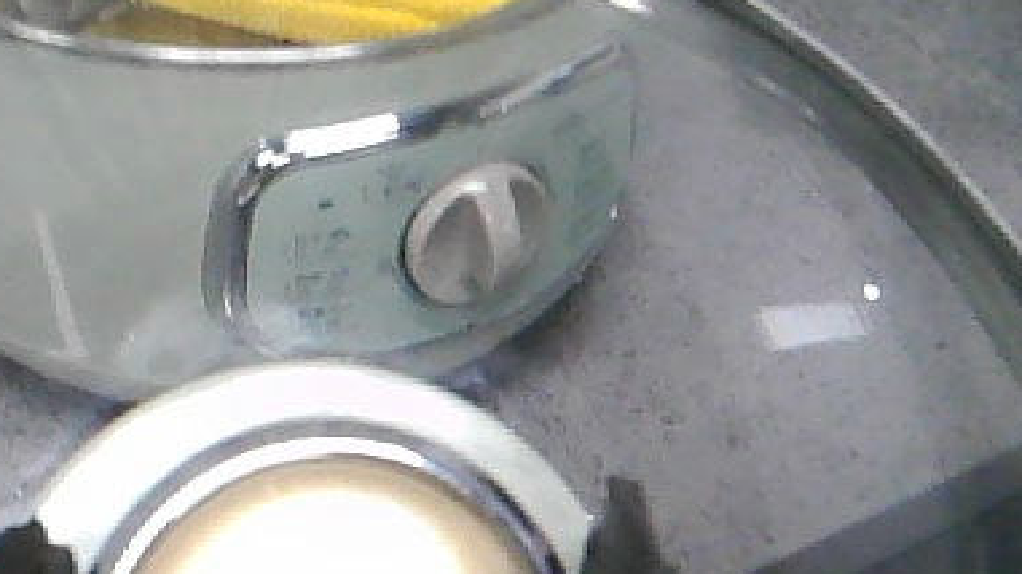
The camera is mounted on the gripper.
Q1. Please tell me the depth of the round metal knob at [476, 229] as seen from the camera. Roughly is fine. Tell me briefly.
A1. The estimated depth of the round metal knob at [476, 229] from the camera is 13 in.

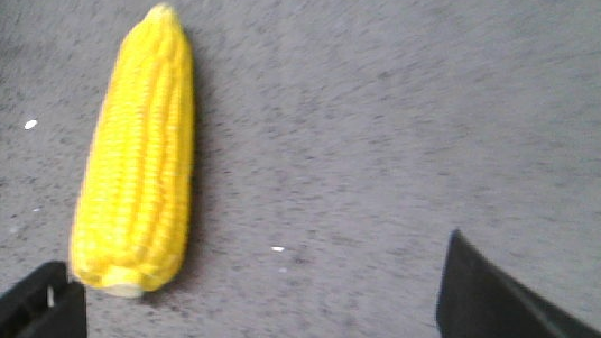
Q2. Please tell me the depth of the corn as seen from the camera. Roughly is fine. Tell me briefly.
A2. The estimated depth of the corn from the camera is 9 in.

